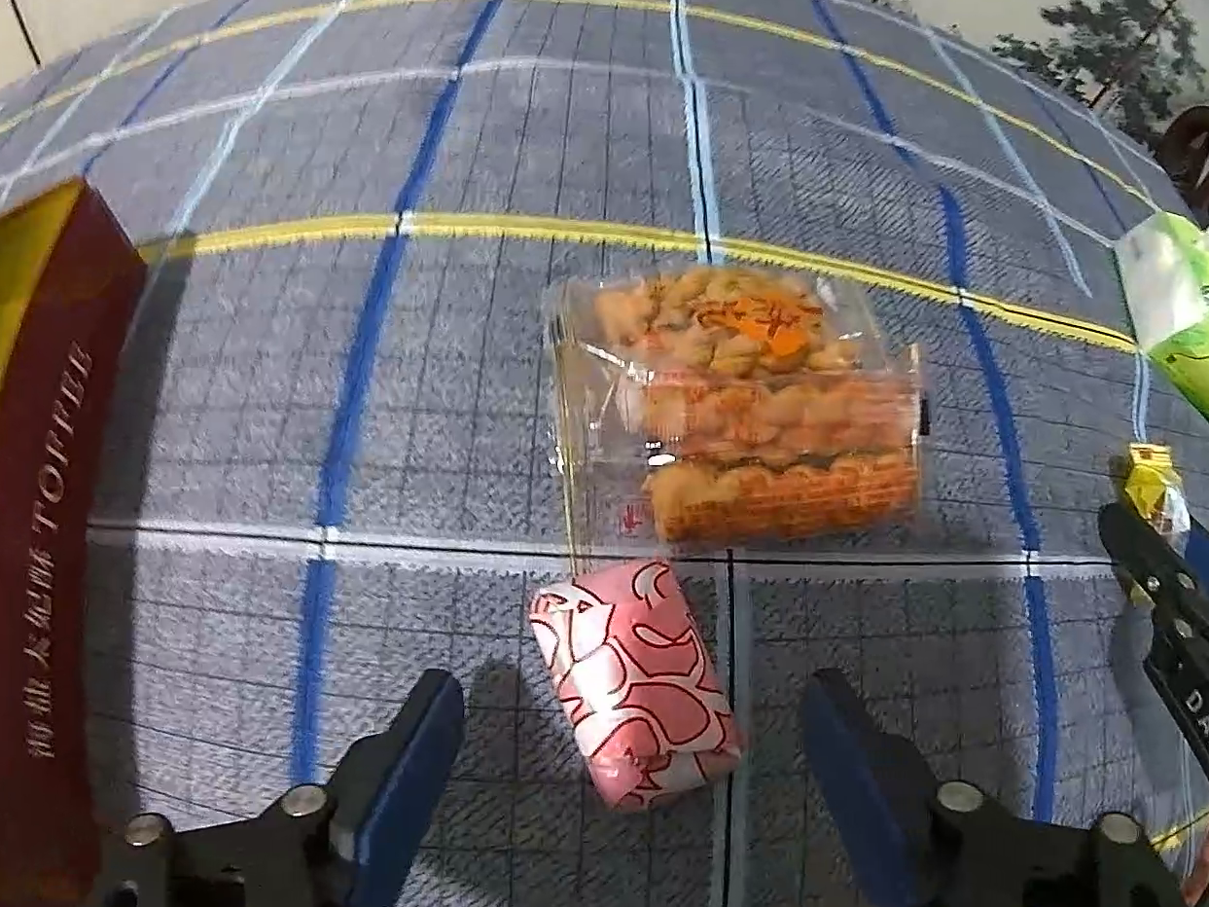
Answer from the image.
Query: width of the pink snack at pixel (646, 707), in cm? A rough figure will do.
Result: That'd be about 3 cm.
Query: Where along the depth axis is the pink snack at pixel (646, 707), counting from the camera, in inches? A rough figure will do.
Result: The pink snack at pixel (646, 707) sits about 5 in away.
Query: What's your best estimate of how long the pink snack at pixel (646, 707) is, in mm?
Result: My estimate is 50 mm.
